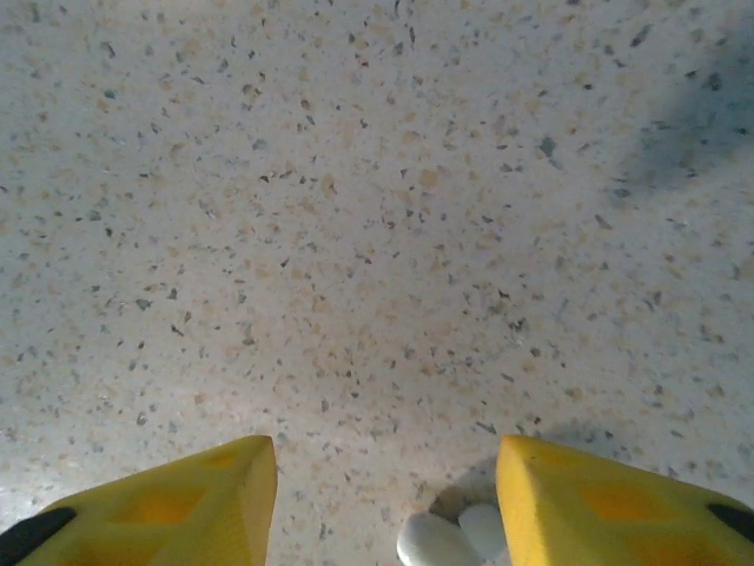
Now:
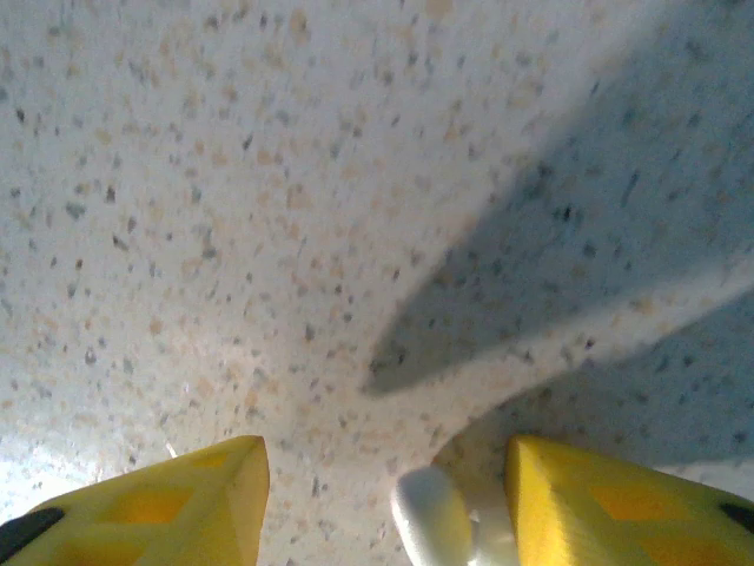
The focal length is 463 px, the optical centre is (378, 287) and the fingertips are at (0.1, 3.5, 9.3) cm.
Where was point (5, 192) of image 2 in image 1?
[87, 287]
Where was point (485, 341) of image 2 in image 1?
[460, 416]
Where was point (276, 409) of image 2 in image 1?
[294, 466]
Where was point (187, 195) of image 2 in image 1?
[235, 297]
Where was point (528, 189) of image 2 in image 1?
[491, 307]
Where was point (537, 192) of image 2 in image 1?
[498, 309]
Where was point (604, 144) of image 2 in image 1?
[544, 279]
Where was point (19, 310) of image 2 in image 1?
[85, 379]
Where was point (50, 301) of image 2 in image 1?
[112, 373]
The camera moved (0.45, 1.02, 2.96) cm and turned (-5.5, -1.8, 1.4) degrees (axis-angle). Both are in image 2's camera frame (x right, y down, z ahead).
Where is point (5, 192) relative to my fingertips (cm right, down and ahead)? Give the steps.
In image 1: (87, 287)
Lens distortion: small
Without the rotation = (87, 287) rotated by (5.5, 1.8, -1.4) degrees = (105, 250)
Disparity in x = 105 − 5 = 100 px
Pixels from centre = 105 − 378 = -273 px
Depth = (focal length × move right − pixels from centre × move ahead) ÷ disparity = (463 × 0.45 − (-273) × 2.96) ÷ 100 = (208.35 − (-808.08)) ÷ 100 = 1016.43 ÷ 100 = 10.2 cm
Right of the camera = (x − centre x) × depth ÷ focal length = (5 − 378) × 10.2 ÷ 463 = -8.2 cm
Down from the camera = (y − centre y) × depth ÷ focal length = (192 − 287) × 10.2 ÷ 463 = -2.1 cm
Offset = (right, down, depth) − fingertips = (-8.2, -2.1, 10.2) − (0.1, 3.5, 9.3) = (-8.3, -5.6, 0.9) cm
Between the fingers? no
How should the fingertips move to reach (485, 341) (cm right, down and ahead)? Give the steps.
In image 1: (460, 416)
Lens distortion: small
Without the rotation = (460, 416) rotated by (5.5, 1.8, -1.4) degrees = (476, 368)
Disparity in y = 368 − 341 = 27 px
Pixels from centre = 368 − 287 = 81 px
Depth = (focal length × move down − pixels from centre × move ahead) ÷ disparity = (463 × 1.02 − 81 × 2.96) ÷ 27 = (472.26 − 239.76) ÷ 27 = 232.5 ÷ 27 = 8.6 cm
Right of the camera = (x − centre x) × depth ÷ focal length = (485 − 378) × 8.6 ÷ 463 = 2.0 cm
Down from the camera = (y − centre y) × depth ÷ focal length = (341 − 287) × 8.6 ÷ 463 = 1.0 cm
Offset = (right, down, depth) − fingertips = (2.0, 1.0, 8.6) − (0.1, 3.5, 9.3) = (1.9, -2.5, -0.7) cm
Between the fingers? no
